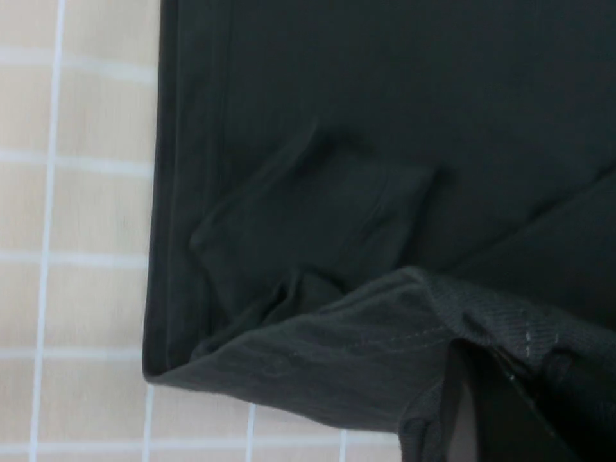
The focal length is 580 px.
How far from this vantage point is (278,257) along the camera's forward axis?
10.28 inches

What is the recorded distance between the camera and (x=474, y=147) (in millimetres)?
290

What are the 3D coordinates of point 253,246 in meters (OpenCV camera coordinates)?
(-0.025, 0.007, 0.258)

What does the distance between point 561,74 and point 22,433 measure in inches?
11.99

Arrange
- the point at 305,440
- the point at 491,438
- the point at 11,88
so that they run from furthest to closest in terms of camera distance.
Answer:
the point at 305,440 → the point at 11,88 → the point at 491,438

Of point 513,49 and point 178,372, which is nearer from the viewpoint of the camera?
point 178,372

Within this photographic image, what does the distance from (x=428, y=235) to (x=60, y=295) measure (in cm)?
17.0

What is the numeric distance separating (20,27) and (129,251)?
0.328ft

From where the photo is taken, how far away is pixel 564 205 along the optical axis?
11.75 inches

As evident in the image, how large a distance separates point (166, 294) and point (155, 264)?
14 mm

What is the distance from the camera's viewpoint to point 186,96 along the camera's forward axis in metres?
0.250

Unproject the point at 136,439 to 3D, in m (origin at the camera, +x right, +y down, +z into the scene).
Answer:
(-0.076, 0.093, 0.254)

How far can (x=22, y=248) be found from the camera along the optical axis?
0.772 ft

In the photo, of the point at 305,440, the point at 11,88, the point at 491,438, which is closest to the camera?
the point at 491,438

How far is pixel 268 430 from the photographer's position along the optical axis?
0.894 ft

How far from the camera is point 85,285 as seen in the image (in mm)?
244

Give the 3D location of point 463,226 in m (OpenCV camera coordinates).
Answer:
(0.076, -0.002, 0.289)

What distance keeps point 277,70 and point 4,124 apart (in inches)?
4.63

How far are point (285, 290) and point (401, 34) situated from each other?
13.4cm

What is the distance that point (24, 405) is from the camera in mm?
239

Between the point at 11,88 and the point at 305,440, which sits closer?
the point at 11,88

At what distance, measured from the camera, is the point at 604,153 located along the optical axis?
12.19 inches
